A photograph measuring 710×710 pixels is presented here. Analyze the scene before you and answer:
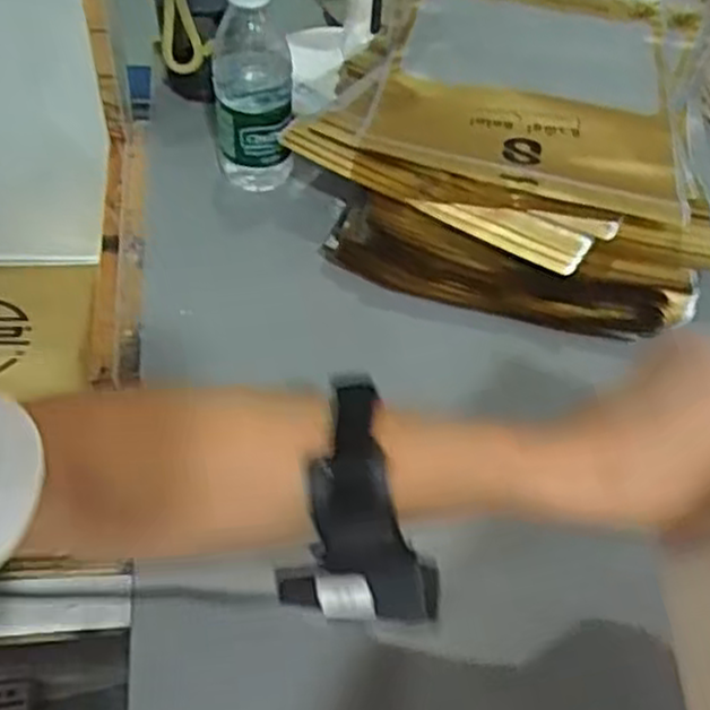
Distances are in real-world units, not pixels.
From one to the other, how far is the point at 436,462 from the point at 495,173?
314 millimetres

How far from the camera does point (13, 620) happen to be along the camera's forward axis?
855mm

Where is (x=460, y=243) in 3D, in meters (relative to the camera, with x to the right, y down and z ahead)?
(0.076, -0.080, 0.628)

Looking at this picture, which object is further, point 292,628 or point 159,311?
point 159,311

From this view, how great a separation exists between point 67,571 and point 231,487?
22.68 inches

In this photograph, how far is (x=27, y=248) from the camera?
887mm

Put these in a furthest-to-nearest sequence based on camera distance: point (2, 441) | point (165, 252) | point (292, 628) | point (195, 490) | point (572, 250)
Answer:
1. point (165, 252)
2. point (572, 250)
3. point (292, 628)
4. point (195, 490)
5. point (2, 441)

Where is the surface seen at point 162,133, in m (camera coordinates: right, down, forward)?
(-0.172, -0.198, 0.789)

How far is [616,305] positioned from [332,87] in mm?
335

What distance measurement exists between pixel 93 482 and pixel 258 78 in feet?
1.307

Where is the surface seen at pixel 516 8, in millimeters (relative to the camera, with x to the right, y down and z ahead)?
(157, -338, 851)

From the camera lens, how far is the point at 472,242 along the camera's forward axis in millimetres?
627

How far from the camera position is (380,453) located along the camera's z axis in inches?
14.82

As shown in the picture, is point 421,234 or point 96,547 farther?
point 421,234

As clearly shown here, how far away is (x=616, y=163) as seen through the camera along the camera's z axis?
0.666 meters

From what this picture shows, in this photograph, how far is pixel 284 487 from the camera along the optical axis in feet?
1.258

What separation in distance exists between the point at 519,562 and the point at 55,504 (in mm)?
269

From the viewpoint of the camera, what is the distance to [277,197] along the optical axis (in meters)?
0.720

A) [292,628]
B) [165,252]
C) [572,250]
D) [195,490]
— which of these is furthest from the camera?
[165,252]

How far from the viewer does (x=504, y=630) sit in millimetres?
494

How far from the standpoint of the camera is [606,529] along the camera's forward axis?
375 millimetres

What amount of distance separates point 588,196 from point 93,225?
0.489 meters

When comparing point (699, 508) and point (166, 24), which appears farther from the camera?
point (166, 24)
